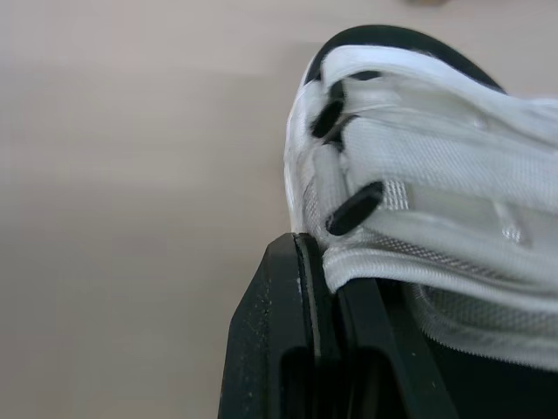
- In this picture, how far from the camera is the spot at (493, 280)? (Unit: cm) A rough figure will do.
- Approx. 7cm.
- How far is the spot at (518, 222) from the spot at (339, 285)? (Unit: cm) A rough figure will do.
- Approx. 4cm.
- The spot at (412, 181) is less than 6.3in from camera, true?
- Yes.
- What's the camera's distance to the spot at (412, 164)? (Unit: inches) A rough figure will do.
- Approx. 3in.
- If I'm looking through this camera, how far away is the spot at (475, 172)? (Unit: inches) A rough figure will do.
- Approx. 3in.
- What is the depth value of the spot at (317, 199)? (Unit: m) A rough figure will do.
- Approx. 0.08m.
